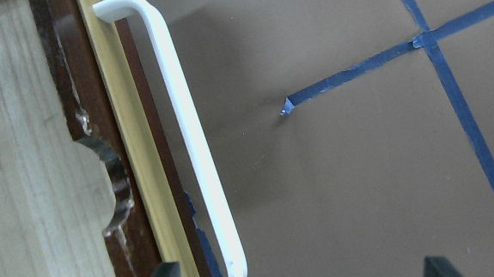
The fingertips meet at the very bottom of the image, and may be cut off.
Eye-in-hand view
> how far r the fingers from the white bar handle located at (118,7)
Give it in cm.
15.3 cm
